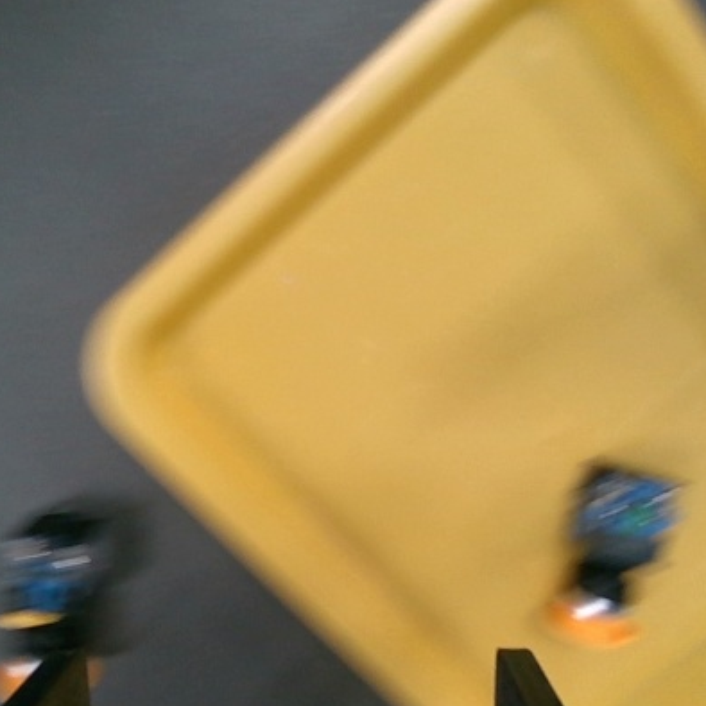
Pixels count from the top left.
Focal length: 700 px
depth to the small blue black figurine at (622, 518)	11.8 inches
